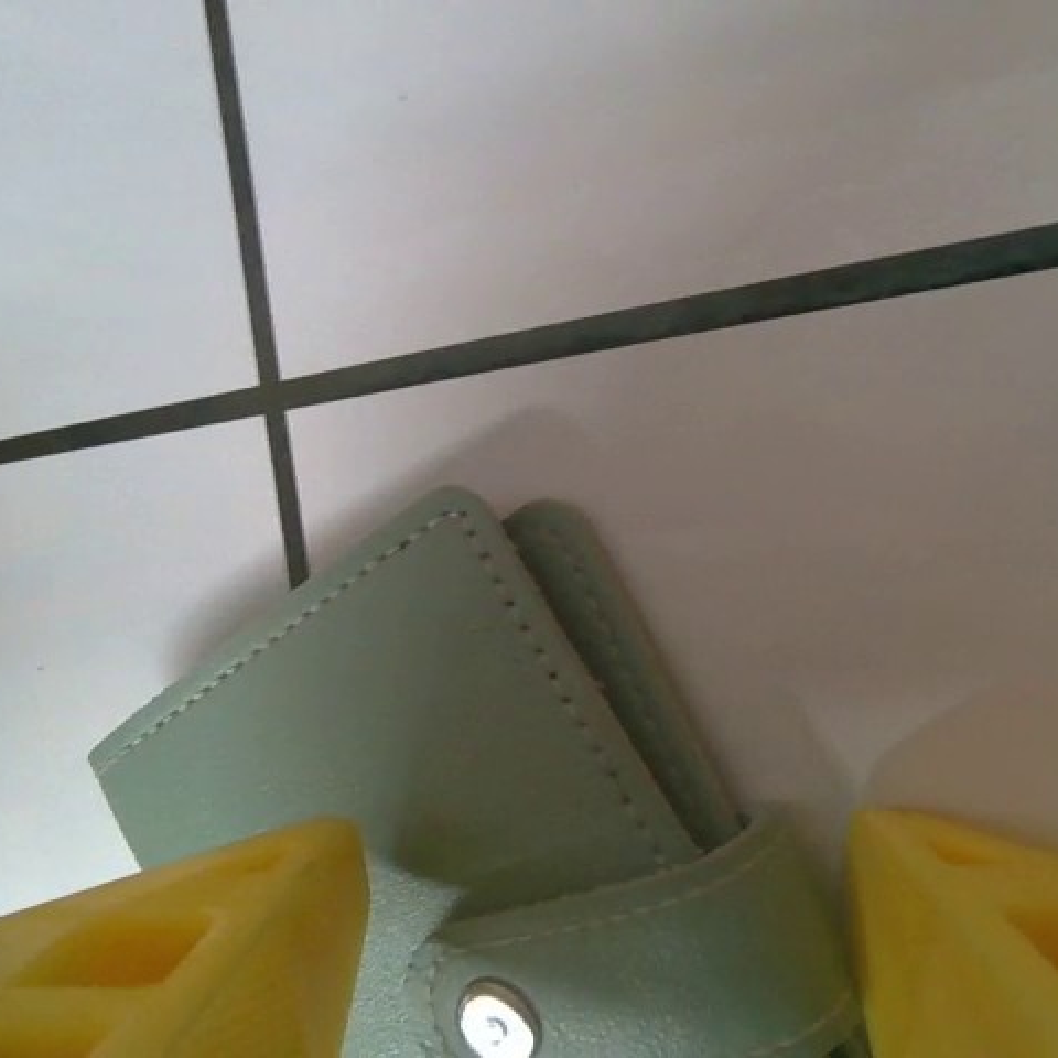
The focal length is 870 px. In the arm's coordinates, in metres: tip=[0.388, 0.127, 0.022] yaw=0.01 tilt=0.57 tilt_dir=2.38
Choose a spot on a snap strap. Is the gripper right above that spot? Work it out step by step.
Snap strap: at (651, 948)
Where the gripper would land: (602, 859)
Gap right in the image ≈ 0.007 m
Gap up in the image ≈ -0.005 m
Image right, in the arm's axes = (cos(yaw), sin(yaw)) = (cos(0.01), sin(0.01)) = (1.000, 0.010)
Image up, in the arm's axes = (-sin(yaw), cos(yaw)) = (-0.010, 1.000)
Move = gap right × image right + gap up × image up = 0.007 × (1.000, 0.010) + (-0.005) × (-0.010, 1.000) = (0.007, -0.005) m
Target = tip + move = (0.388, 0.127) + (0.007, -0.005) = (0.395, 0.122) m
Distance to move = √(0.007² + (-0.005)²) = 0.009 m
Lined up (within 0.02 m)? 0.009 < 0.02, so yes
